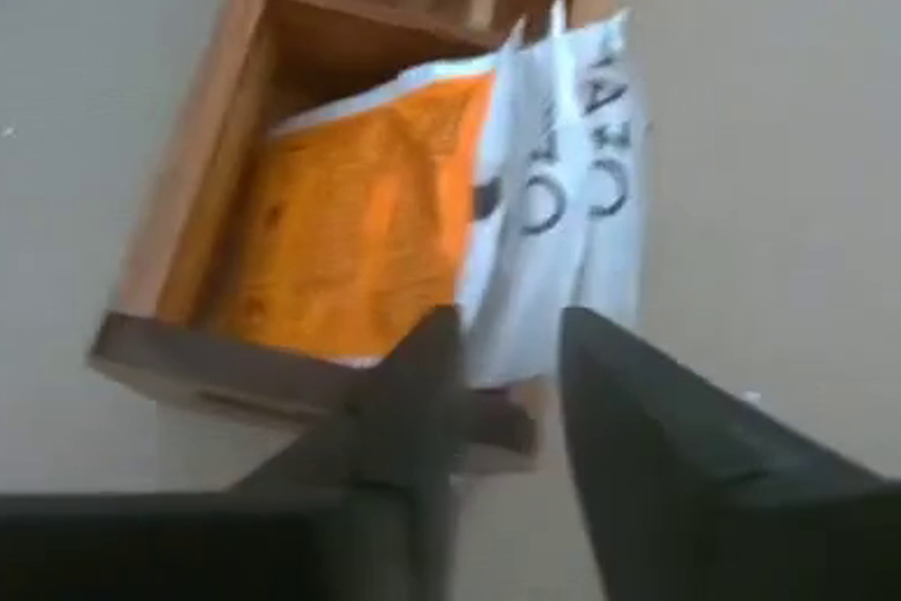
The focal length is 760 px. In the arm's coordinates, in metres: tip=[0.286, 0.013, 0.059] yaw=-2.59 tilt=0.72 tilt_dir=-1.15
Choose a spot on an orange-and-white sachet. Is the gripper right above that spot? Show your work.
Orange-and-white sachet: pixel (350, 217)
Going straight down, the gripper lands at: (510, 347)
Gap right in the picture ≈ -0.026 m
Gap up in the picture ≈ 0.027 m
Picture right, in the arm's axes = (cos(yaw), sin(yaw)) = (cos(-2.59), sin(-2.59)) = (-0.852, -0.524)
Picture up, in the arm's axes = (-sin(yaw), cos(yaw)) = (0.524, -0.852)
Move = gap right * picture right + gap up * picture up = -0.026 * (-0.852, -0.524) + 0.027 * (0.524, -0.852) = (0.036, -0.009) m
Goal = tip + move = (0.286, 0.013) + (0.036, -0.009) = (0.322, 0.004) m
Length of the move = sqrt(0.036^2 + (-0.009)^2) = 0.037 m
Lined up (within 0.02 m)? 0.037 >= 0.02, so no
